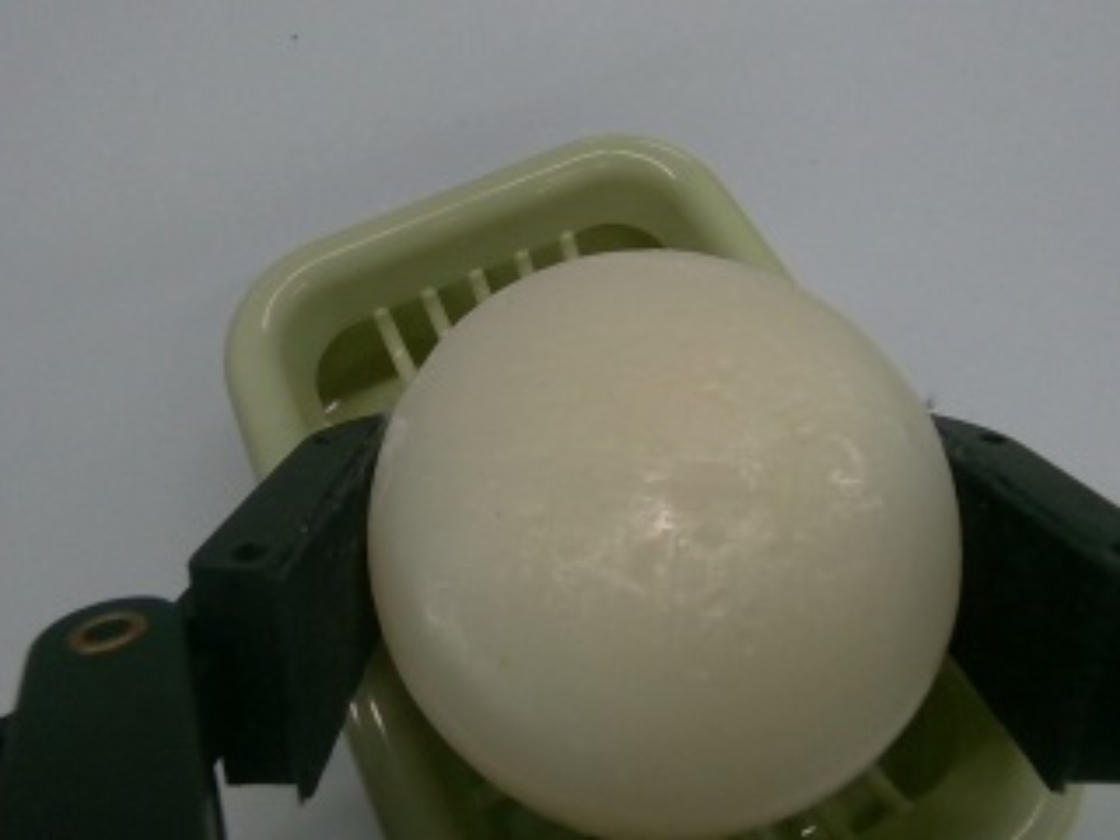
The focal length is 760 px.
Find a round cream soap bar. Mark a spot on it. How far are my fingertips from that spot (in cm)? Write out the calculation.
Where the fingertips would meet: at (635, 470), depth ≈ 11.4 cm
Round cream soap bar: at (666, 551), depth ≈ 6.6 cm
Forward = object depth - fingertip depth = 6.6 - 11.4 = -4.8 cm
Right of the fingertips ≈ -0.1 cm
Down from the fingertips ≈ 0.4 cm
Total distance = √(forward² + right² + down²) = √((-4.8)² + (-0.1)² + 0.4²) = 4.8 cm
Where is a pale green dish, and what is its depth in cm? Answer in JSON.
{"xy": [344, 313], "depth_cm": 12.4}
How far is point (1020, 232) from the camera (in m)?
0.162
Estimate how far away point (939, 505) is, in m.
0.073
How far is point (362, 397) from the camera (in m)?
0.139
